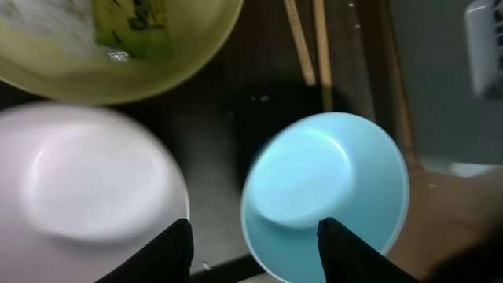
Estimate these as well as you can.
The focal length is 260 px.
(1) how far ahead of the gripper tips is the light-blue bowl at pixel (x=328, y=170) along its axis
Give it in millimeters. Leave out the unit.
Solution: 108
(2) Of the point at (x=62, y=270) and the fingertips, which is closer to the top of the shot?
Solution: the fingertips
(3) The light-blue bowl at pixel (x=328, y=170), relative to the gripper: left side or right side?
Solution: right
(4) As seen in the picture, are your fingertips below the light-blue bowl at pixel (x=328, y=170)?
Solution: yes
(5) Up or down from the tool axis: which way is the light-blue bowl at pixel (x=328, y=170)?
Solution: down
